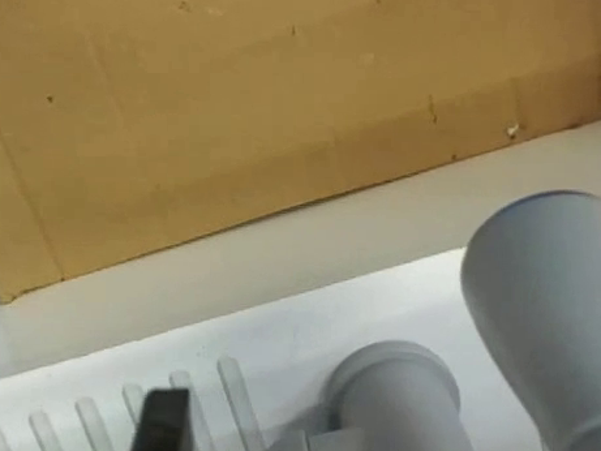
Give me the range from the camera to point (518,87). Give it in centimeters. 43.0 cm.
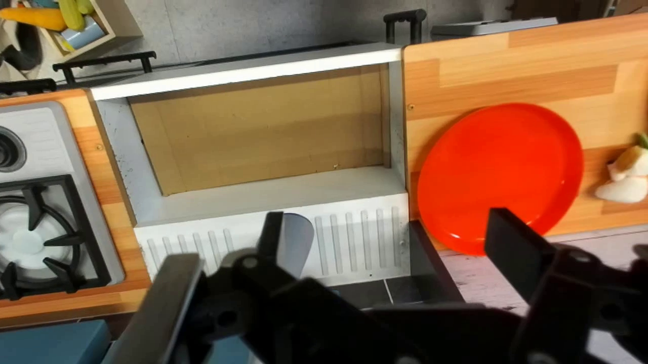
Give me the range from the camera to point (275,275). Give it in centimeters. 10.6 cm.
